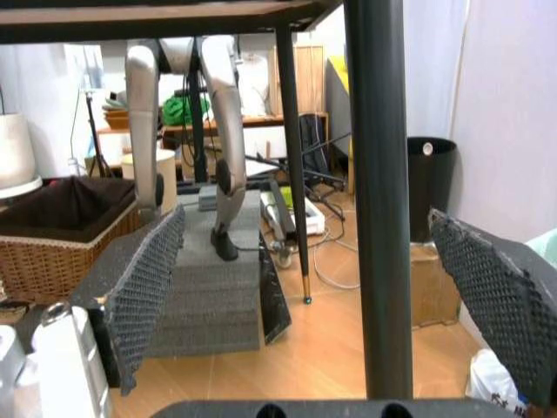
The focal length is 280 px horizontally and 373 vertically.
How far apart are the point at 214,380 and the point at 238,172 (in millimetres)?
487

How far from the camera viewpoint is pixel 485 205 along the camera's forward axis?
84.0 centimetres

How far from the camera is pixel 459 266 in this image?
0.10 m

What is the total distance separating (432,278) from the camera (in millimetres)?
903

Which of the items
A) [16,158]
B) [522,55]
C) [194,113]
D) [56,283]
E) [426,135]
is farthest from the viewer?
[16,158]

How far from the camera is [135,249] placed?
9.0cm

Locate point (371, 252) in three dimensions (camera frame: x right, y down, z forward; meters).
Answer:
(0.090, 0.031, 0.263)

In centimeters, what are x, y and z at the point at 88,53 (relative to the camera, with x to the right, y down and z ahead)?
(-117.2, -72.4, 172.9)

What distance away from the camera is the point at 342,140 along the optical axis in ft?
6.54

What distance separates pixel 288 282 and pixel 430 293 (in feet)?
1.73

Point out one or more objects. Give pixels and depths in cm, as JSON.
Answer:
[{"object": "wicker basket", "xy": [62, 236], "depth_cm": 83.9}, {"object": "black bin", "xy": [431, 183], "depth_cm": 89.1}]

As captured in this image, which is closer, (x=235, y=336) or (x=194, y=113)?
(x=235, y=336)

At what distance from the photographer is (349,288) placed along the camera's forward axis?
3.716 ft

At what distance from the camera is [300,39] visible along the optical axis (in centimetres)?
209.2

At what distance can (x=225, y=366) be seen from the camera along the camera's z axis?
0.85m

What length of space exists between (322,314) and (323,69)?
156.9 cm

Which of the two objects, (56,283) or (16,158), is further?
(16,158)

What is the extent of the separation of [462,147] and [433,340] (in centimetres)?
48.3
